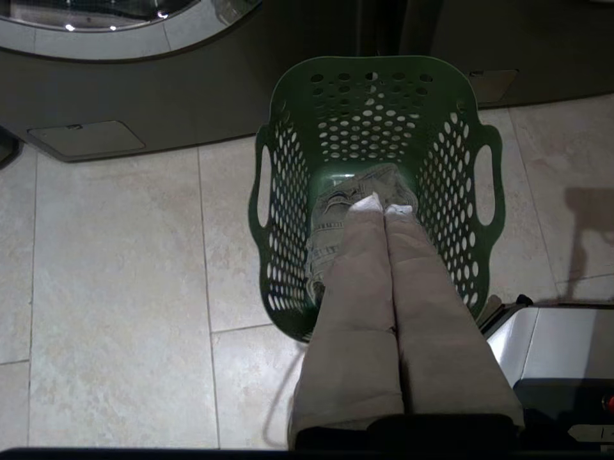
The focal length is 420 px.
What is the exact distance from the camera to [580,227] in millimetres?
811

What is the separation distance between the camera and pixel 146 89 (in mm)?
690

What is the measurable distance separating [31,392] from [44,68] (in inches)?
23.11

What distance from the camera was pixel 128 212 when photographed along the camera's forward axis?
2.923 ft

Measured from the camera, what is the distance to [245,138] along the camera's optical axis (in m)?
0.91

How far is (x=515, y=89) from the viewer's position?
81.0 centimetres

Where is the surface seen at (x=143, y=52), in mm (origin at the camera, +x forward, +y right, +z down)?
(597, -225, -246)

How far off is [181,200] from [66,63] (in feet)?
1.10

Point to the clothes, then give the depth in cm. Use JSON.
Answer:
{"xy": [331, 211], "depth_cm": 76.7}

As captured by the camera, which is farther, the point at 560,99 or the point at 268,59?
the point at 560,99

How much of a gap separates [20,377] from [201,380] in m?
0.34

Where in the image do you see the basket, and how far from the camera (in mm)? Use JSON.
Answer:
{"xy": [376, 115], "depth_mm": 706}

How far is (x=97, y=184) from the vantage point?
2.992 ft

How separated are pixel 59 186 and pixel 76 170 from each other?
0.05m

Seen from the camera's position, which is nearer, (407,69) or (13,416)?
(407,69)

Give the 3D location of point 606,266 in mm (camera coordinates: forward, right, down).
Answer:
(787, 604, 74)

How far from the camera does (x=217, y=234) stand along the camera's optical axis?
2.835 feet

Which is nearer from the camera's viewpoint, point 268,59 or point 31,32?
point 31,32

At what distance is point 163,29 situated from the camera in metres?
0.56
